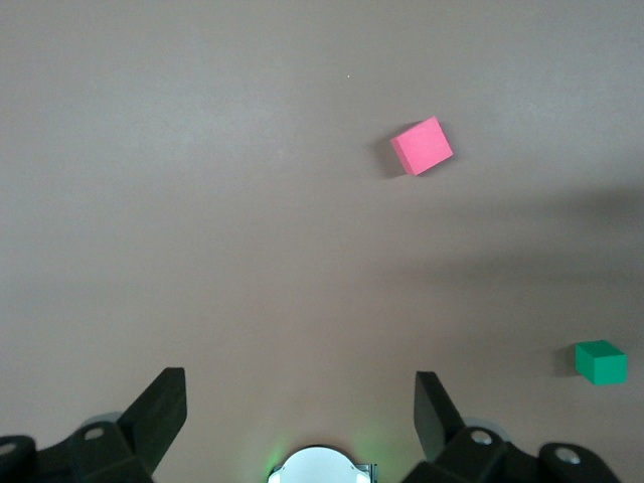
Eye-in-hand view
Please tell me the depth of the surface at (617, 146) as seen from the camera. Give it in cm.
58.3 centimeters
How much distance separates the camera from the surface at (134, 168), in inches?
24.1 inches
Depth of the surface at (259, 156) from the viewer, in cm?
60.4 centimeters
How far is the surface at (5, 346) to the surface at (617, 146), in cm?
106.5 centimeters
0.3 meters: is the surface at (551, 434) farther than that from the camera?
Yes
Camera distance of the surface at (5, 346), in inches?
27.0 inches
